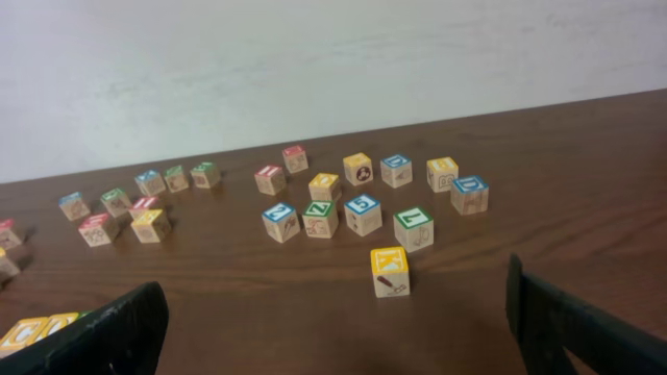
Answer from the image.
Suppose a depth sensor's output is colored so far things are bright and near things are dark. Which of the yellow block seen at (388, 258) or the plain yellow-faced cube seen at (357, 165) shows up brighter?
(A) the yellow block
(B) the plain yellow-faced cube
B
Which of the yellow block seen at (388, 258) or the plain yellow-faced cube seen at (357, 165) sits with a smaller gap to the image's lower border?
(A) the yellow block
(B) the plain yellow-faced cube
A
